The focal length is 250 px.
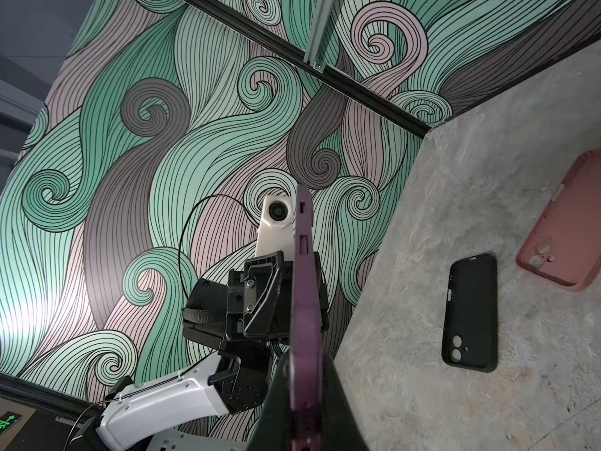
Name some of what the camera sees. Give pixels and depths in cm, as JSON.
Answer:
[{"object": "black case", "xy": [470, 312], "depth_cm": 35.7}]

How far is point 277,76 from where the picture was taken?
0.716 metres

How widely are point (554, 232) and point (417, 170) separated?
1.377 ft

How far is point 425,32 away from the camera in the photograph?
502mm

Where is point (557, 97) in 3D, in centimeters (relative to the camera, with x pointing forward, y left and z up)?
(36.4, -38.0, 17.7)

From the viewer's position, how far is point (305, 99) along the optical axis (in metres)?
0.730

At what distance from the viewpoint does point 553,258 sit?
286 millimetres

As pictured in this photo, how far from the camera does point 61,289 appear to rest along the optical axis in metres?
0.653

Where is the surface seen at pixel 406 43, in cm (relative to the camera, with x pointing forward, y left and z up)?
(54.6, -23.3, 37.3)

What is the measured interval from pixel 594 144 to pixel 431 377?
0.351m

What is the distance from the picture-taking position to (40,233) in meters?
0.641

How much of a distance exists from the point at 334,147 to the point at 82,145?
2.163 ft

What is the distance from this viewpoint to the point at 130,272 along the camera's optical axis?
675 mm

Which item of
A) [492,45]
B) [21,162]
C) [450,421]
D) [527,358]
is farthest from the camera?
[21,162]

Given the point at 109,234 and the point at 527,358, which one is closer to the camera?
the point at 527,358

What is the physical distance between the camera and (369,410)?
48.2 cm

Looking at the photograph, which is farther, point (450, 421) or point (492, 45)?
point (492, 45)

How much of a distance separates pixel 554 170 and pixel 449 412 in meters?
0.329
